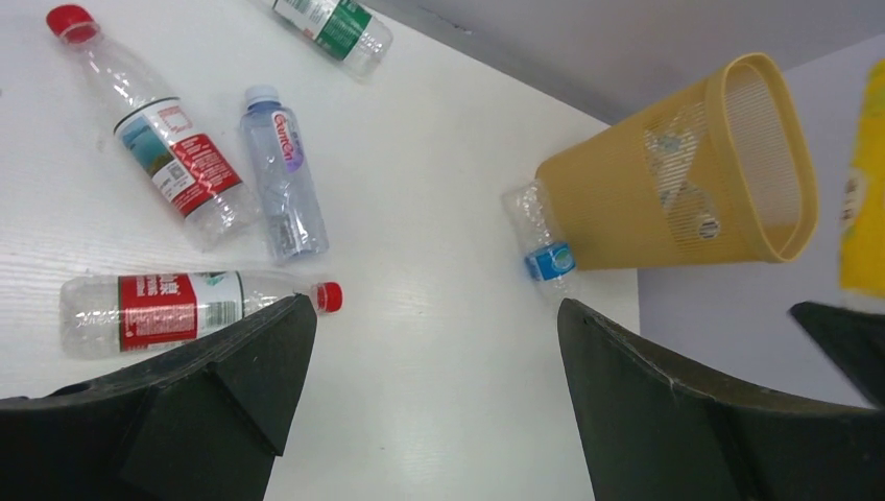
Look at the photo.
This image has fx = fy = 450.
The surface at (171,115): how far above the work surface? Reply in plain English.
Its height is 61 millimeters.

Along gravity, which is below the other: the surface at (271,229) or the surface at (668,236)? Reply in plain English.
It's the surface at (271,229).

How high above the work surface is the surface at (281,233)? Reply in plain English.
Its height is 32 millimeters.

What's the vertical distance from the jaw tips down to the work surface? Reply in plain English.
The tips are 366 millimeters up.

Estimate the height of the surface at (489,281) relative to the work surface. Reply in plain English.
Its height is 0 millimeters.

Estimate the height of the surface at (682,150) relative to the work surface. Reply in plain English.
Its height is 246 millimeters.

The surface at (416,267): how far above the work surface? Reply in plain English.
Its height is 0 millimeters.

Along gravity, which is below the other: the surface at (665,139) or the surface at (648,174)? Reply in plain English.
It's the surface at (648,174).

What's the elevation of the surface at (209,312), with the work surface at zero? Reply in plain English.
Its height is 62 millimeters.

